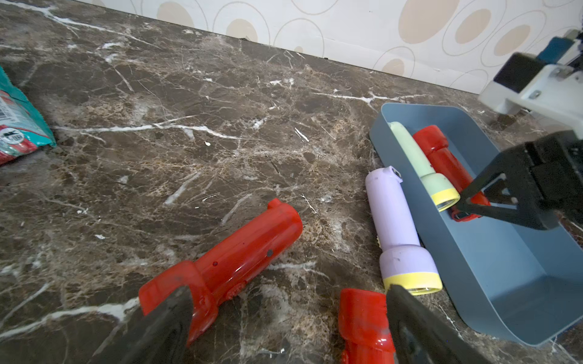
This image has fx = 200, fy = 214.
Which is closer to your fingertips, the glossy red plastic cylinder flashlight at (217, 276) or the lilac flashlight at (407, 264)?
the glossy red plastic cylinder flashlight
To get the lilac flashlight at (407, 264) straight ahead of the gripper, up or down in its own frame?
down
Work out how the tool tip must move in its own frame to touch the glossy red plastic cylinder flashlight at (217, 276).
1.9 inches to the left / 1.1 inches down / 1.3 inches forward
